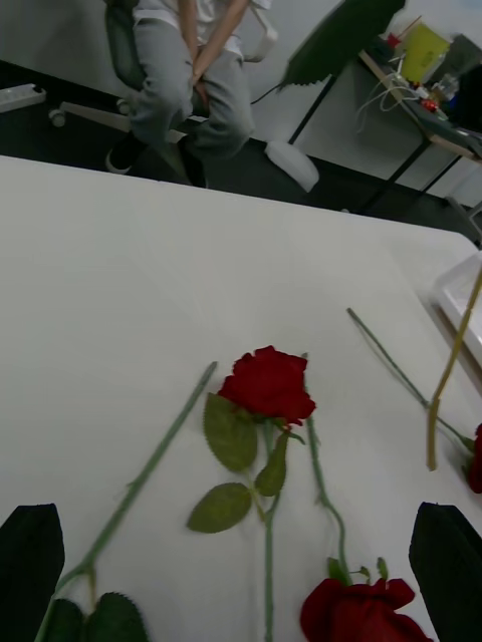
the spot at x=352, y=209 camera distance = 254.1 centimeters.
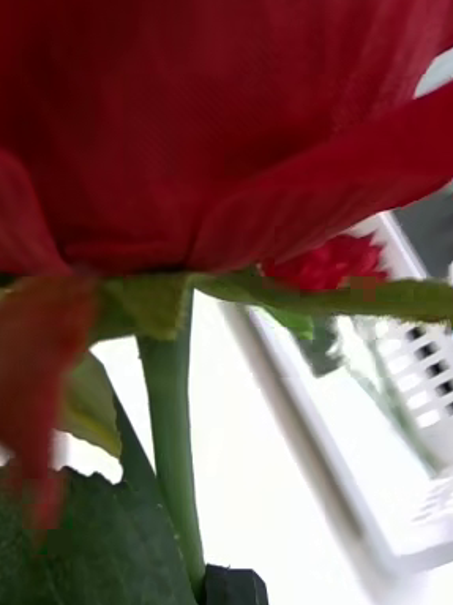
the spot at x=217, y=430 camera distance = 51.8 centimeters.
